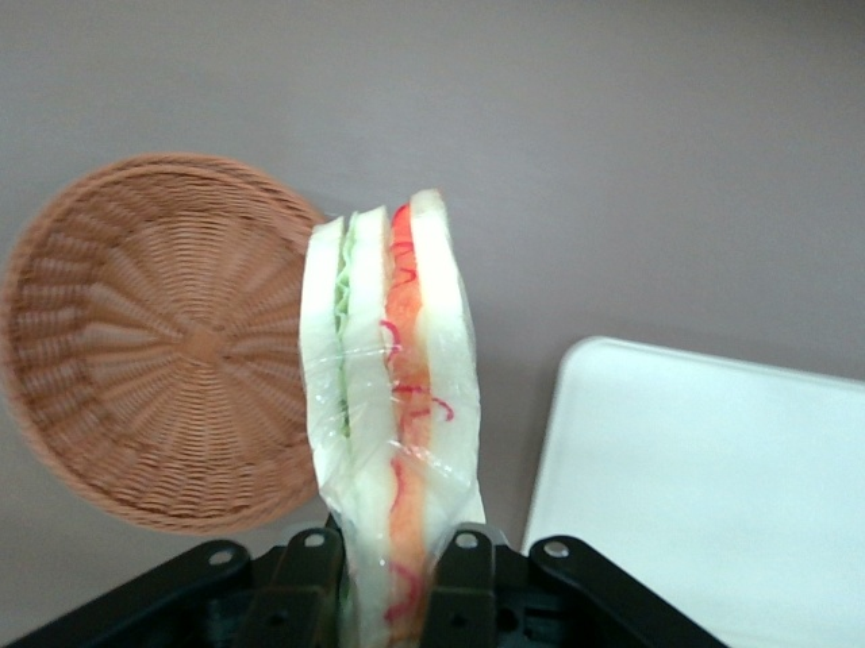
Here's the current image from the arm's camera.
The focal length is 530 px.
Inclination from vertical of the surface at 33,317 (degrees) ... 37
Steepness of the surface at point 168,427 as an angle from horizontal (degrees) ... 4
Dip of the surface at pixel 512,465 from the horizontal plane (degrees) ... 0
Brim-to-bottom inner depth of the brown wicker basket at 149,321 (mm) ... 43
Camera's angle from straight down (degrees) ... 6
